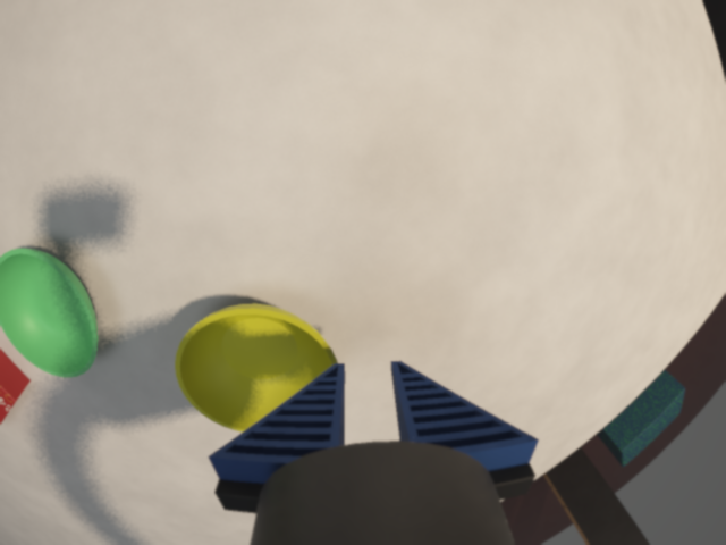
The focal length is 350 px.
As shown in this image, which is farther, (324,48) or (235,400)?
(235,400)

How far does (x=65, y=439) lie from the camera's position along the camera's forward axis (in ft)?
0.654

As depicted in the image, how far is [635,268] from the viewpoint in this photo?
9.00 inches

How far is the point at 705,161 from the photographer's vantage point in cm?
20.1

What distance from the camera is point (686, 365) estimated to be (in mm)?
1674

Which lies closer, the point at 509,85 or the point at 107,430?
the point at 509,85

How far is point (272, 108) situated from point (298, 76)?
0.019 metres

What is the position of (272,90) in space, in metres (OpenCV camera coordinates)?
(-0.041, -0.082, 0.139)

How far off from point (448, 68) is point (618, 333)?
27.1 cm

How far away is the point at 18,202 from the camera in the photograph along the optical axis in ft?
0.416

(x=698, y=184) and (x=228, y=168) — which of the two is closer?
(x=228, y=168)

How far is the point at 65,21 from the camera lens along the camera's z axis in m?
0.096

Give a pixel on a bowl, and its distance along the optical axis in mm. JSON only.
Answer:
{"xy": [248, 362], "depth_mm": 191}

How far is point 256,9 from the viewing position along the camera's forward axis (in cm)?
12.1

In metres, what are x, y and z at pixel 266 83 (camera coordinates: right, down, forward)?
(-0.044, -0.085, 0.137)

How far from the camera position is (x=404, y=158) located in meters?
0.163

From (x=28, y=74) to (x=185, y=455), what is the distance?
0.279 meters

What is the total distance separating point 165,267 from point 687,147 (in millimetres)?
396
